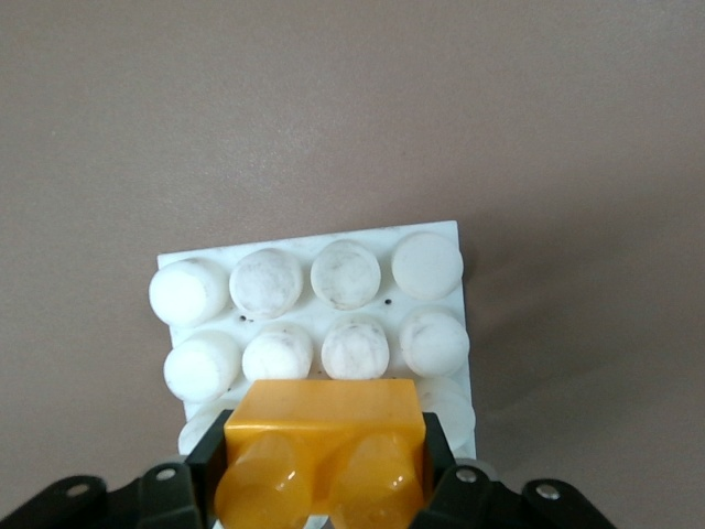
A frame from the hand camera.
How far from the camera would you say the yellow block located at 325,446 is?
13.1 centimetres
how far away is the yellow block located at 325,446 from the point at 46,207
15.9 centimetres
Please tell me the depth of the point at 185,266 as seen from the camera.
17.1 centimetres
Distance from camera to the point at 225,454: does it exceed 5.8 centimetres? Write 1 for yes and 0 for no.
1
